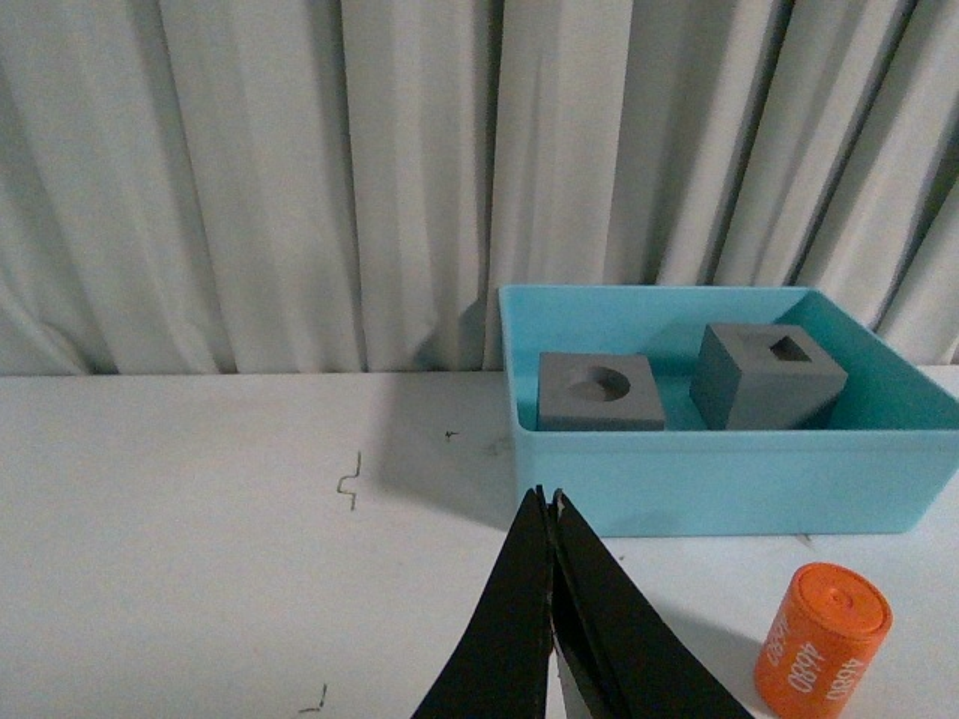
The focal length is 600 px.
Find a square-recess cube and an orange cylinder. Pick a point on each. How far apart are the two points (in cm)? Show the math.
Square-recess cube: pixel (588, 390), depth ~ 47.0 cm
Orange cylinder: pixel (833, 620), depth ~ 28.7 cm
Difference in the image plane ~ 13.6 cm
Depth difference = 47.0 - 28.7 = 18.3 cm
Straight-line distance = sqrt(difference in the image plane**2 + depth difference**2) = sqrt(13.6**2 + 18.3**2) = 22.8 cm
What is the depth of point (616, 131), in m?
0.50
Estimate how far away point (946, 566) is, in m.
0.42
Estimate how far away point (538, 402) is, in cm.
44.6
